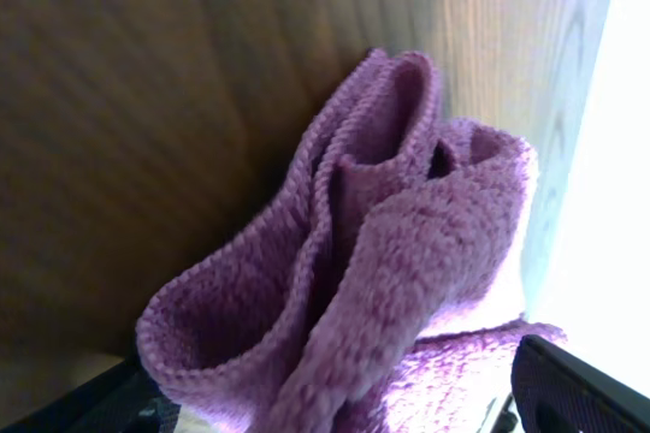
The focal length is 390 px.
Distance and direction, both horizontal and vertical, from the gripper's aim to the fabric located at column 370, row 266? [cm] right by 0.7 centimetres, up by 2.9 centimetres
